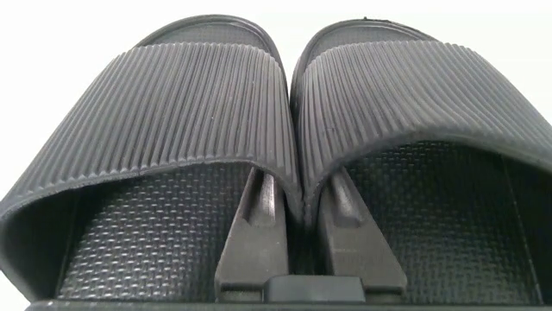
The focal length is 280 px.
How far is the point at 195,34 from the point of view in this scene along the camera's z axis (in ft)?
0.436

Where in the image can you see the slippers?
[173,112]

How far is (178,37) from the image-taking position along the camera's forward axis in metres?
0.132

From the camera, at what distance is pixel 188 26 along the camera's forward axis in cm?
13.4

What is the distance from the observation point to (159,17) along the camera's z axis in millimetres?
238

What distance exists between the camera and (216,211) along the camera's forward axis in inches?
4.97

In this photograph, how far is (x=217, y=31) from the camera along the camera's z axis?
13.4 centimetres
